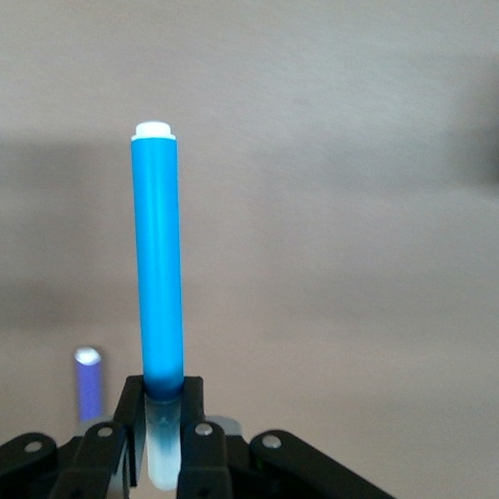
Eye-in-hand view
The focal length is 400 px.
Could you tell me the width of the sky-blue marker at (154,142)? 0.6 inches
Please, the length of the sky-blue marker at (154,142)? 3.8 inches
